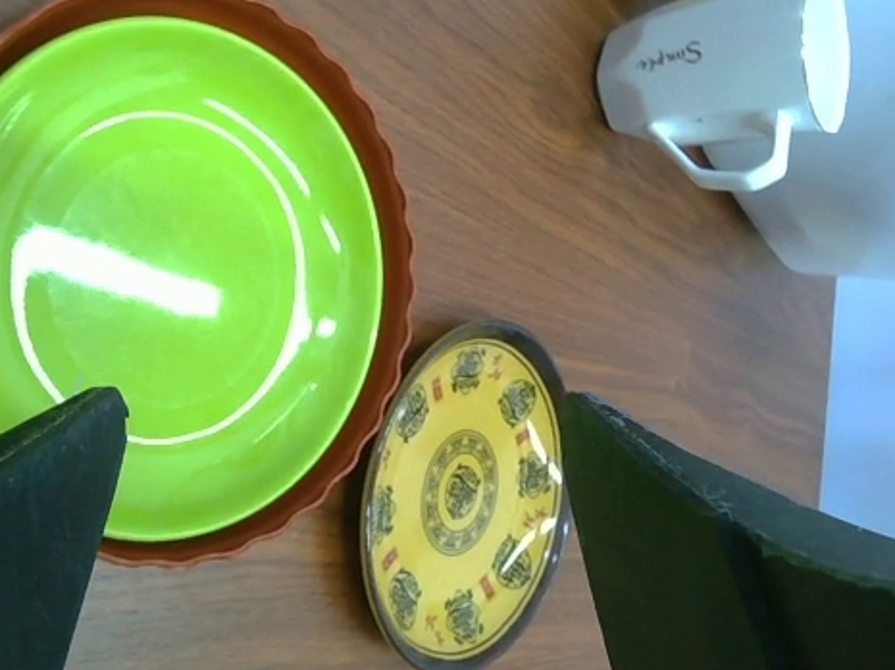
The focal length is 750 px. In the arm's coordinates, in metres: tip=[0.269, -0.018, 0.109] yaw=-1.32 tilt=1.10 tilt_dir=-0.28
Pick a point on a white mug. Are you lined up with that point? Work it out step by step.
White mug: pixel (743, 60)
Going straight down, the gripper lands at: (114, 369)
Error right in the picture ≈ 0.275 m
Error up in the picture ≈ 0.136 m
Picture right, in the arm's axes = (cos(yaw), sin(yaw)) = (cos(-1.32), sin(-1.32)) = (0.248, -0.969)
Picture up, in the arm's axes = (-sin(yaw), cos(yaw)) = (0.969, 0.248)
Move = error right · picture right + error up · picture up = 0.275 · (0.248, -0.969) + 0.136 · (0.969, 0.248) = (0.200, -0.233) m
Target = tip + move = (0.269, -0.018) + (0.200, -0.233) = (0.469, -0.251) m
Distance to move = √(0.200² + (-0.233)²) = 0.307 m
Lined up (within 0.02 m)? 0.307 ≥ 0.02, so no
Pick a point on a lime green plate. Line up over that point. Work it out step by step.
Lime green plate: pixel (149, 224)
Going straight down, the gripper lands at: (114, 369)
Error right in the picture ≈ 0.010 m
Error up in the picture ≈ 0.043 m
Picture right, in the arm's axes = (cos(yaw), sin(yaw)) = (cos(-1.32), sin(-1.32)) = (0.248, -0.969)
Picture up, in the arm's axes = (-sin(yaw), cos(yaw)) = (0.969, 0.248)
Move = error right · picture right + error up · picture up = 0.010 · (0.248, -0.969) + 0.043 · (0.969, 0.248) = (0.044, 0.001) m
Target = tip + move = (0.269, -0.018) + (0.044, 0.001) = (0.313, -0.017) m
Distance to move = √(0.044² + 0.001²) = 0.044 m
Already lined up (within 0.02 m)? 0.044 ≥ 0.02, so no
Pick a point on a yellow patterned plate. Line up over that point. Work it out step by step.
Yellow patterned plate: pixel (466, 513)
Going straight down, the gripper lands at: (114, 369)
Error right in the picture ≈ 0.168 m
Error up in the picture ≈ -0.075 m
Picture right, in the arm's axes = (cos(yaw), sin(yaw)) = (cos(-1.32), sin(-1.32)) = (0.248, -0.969)
Picture up, in the arm's axes = (-sin(yaw), cos(yaw)) = (0.969, 0.248)
Move = error right · picture right + error up · picture up = 0.168 · (0.248, -0.969) + (-0.075) · (0.969, 0.248) = (-0.031, -0.181) m
Target = tip + move = (0.269, -0.018) + (-0.031, -0.181) = (0.238, -0.199) m
Distance to move = √((-0.031)² + (-0.181)²) = 0.184 m
Already lined up (within 0.02 m)? 0.184 ≥ 0.02, so no
